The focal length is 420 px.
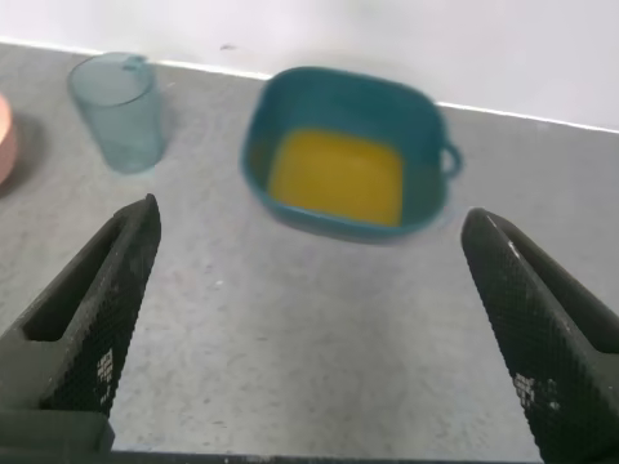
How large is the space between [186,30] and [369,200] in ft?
1.107

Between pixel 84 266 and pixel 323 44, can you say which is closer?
pixel 84 266

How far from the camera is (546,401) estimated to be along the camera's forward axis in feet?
0.287

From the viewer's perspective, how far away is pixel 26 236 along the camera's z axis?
1.383 feet

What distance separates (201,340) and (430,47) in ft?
1.481

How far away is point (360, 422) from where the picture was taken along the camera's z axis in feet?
1.217

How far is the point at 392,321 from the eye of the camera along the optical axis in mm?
426

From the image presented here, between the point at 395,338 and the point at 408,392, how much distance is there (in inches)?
2.01

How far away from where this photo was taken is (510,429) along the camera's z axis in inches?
15.17

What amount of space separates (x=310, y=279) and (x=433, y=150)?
0.196m

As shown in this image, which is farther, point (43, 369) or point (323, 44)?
point (323, 44)

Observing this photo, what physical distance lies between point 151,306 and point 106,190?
0.521 ft

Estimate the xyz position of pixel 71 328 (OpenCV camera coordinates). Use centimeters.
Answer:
(-4.5, 1.8, 7.5)

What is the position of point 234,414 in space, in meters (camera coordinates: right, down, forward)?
(-0.066, 0.159, 0.359)

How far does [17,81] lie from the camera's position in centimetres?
54.0

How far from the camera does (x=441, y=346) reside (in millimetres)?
419

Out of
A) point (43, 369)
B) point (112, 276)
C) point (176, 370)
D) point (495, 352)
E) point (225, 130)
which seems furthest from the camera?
point (225, 130)

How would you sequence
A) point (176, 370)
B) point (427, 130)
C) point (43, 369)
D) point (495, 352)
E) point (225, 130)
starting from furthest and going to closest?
point (225, 130) > point (427, 130) > point (495, 352) > point (176, 370) > point (43, 369)

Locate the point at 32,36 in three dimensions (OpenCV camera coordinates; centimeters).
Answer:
(-40.4, -28.6, 57.9)

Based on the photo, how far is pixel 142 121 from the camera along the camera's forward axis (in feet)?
1.403

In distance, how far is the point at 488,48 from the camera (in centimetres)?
54.1

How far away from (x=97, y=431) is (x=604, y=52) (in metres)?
0.659

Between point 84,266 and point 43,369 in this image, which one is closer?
point 43,369
